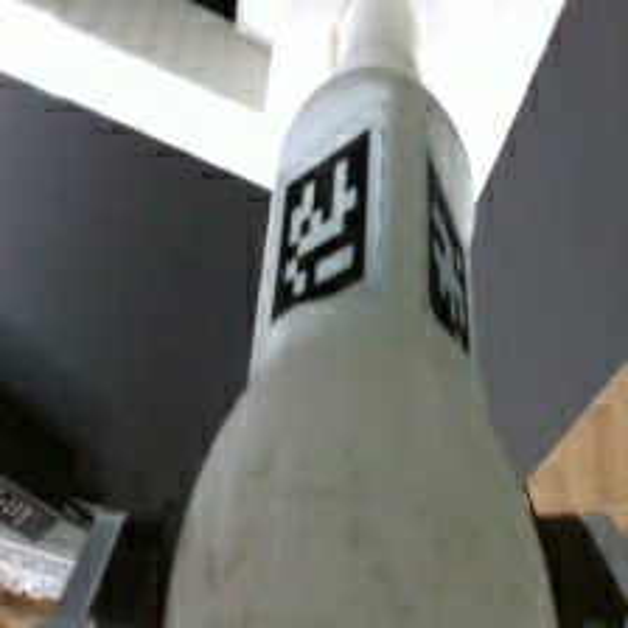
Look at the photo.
Prompt: Hey, which is nearer the camera, the point at (578, 43) or the point at (573, 309)?
Response: point at (578, 43)

Prompt: Would you say the point at (208, 231) sits under 100 millimeters away from the camera? Reply YES or NO.
Response: NO.

Prompt: If you measured straight from the point at (208, 231) to the point at (604, 413) with a ruler, what would you get? Measure in millimeters.
Response: 1560

Prompt: Give me the range from the camera to the point at (604, 413). Measure in millimeters.
Response: 1440

Prompt: am i right that the point at (63, 360) is further from camera than the point at (273, 88)
Reply YES or NO.
Response: YES.

Prompt: Say how far the point at (273, 88) is from the point at (573, 309). Measure in millimeters.
Response: 192

